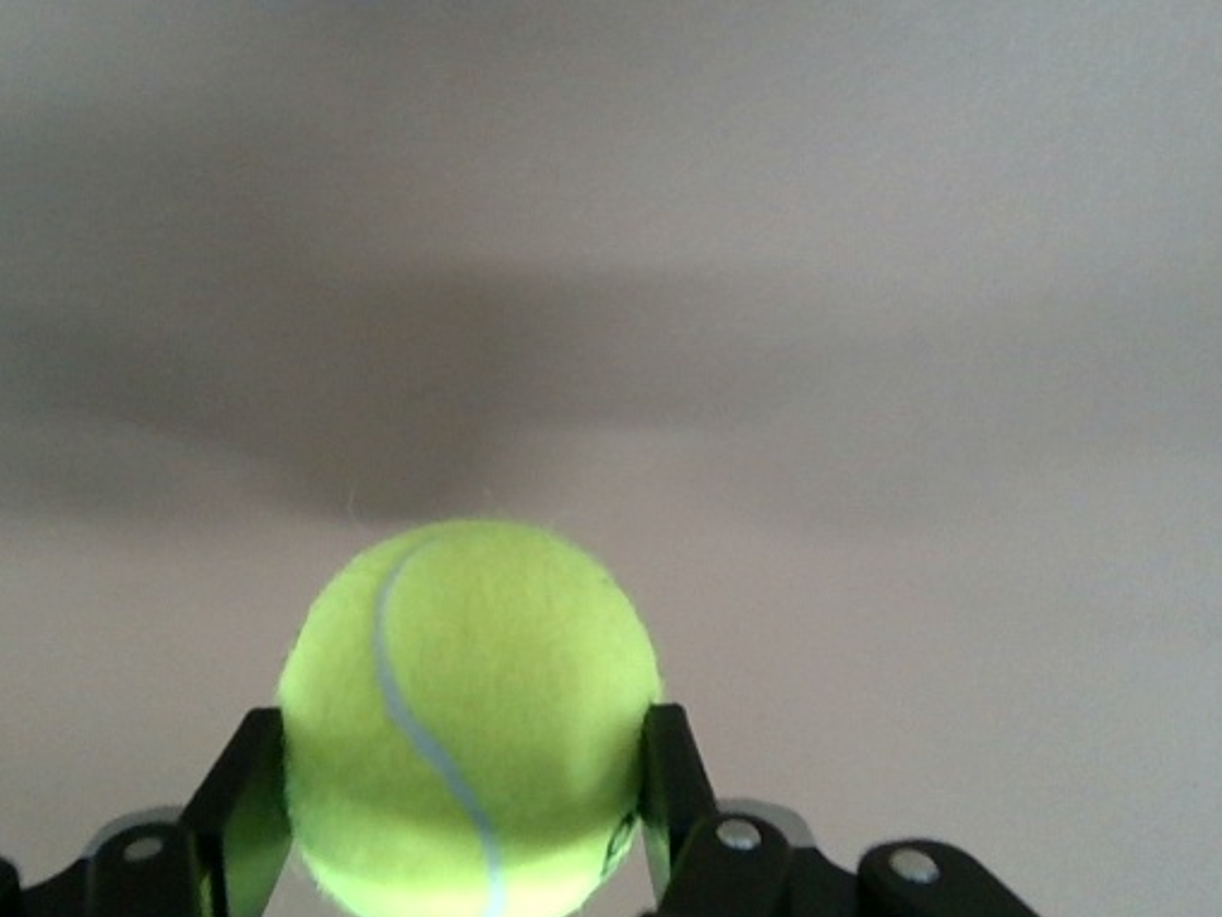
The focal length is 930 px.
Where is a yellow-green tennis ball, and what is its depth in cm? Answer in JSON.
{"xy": [469, 680], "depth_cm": 13.2}
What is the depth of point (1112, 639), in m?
0.298
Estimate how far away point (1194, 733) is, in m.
0.324
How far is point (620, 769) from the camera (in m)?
0.139
